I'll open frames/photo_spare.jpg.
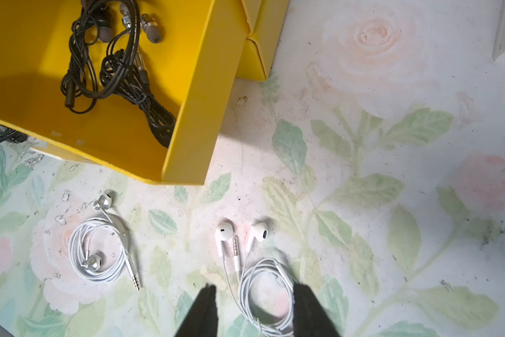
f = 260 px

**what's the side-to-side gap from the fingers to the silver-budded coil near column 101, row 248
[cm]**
Looks like 15.7 cm to the left.

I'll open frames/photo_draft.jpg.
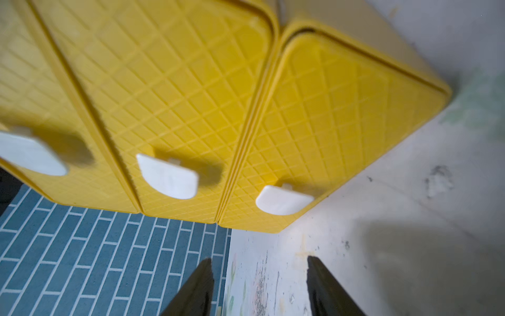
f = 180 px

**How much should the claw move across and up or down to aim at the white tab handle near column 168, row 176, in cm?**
Shift it 5.1 cm to the left and 3.6 cm up.

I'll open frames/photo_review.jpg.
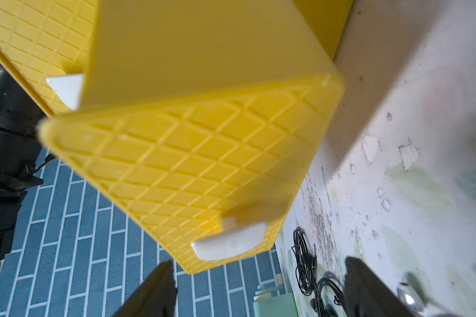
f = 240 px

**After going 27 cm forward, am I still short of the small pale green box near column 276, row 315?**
no

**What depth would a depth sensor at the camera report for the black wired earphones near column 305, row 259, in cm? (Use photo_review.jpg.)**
That's 33.2 cm.

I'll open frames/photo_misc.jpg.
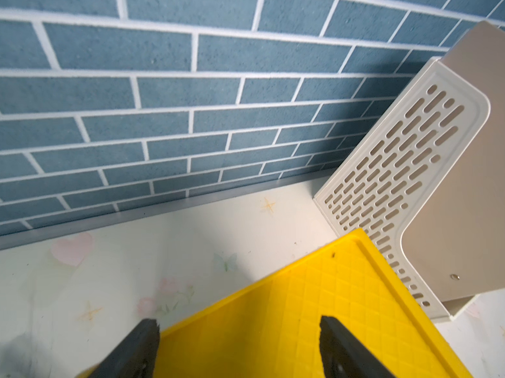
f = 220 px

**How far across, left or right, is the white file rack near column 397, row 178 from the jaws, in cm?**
Roughly 23.5 cm to the right.

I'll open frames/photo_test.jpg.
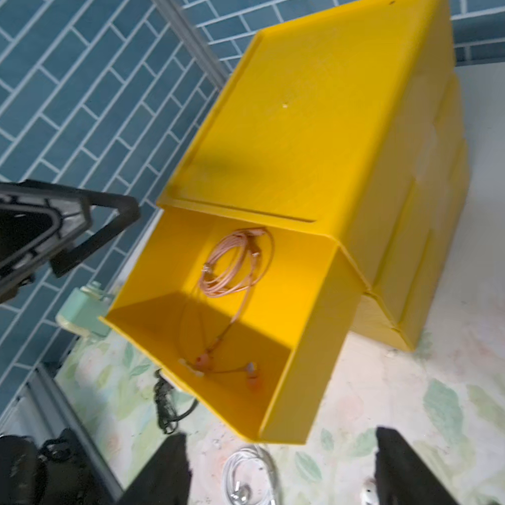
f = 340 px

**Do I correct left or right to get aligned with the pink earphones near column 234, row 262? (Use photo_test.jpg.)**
Left, no doubt.

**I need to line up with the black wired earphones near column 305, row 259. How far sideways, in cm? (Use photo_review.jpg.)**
For the black wired earphones near column 305, row 259: 7.0 cm to the right.

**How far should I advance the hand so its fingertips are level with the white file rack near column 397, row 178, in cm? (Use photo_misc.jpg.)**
23.4 cm from the fingertips.

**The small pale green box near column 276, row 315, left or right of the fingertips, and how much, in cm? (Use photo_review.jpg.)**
Something like 4.1 cm to the right.

